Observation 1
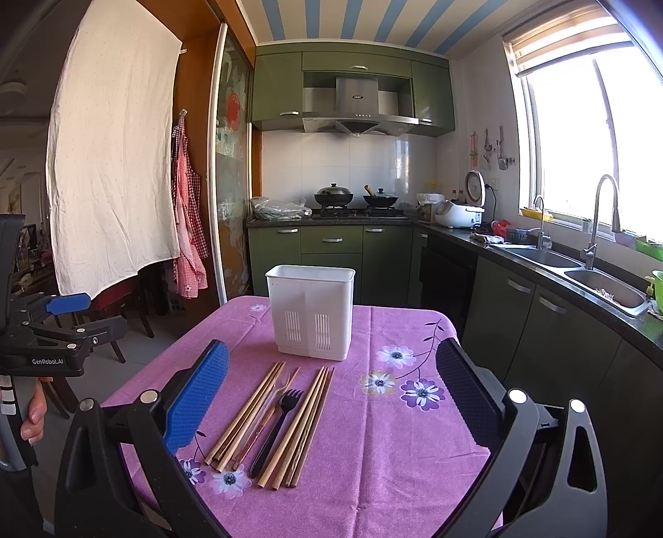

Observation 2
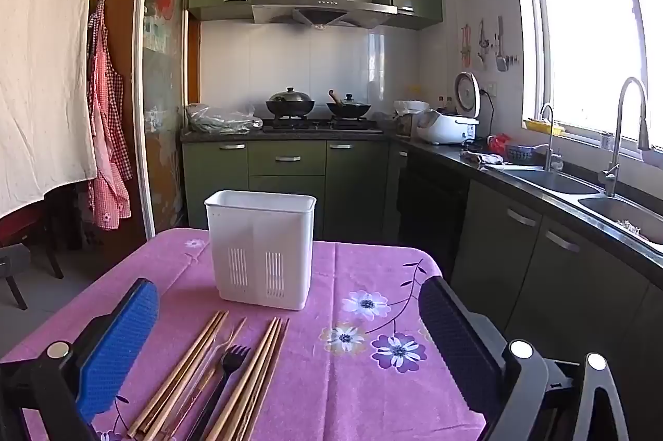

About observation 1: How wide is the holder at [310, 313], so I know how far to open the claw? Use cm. 14.0 cm
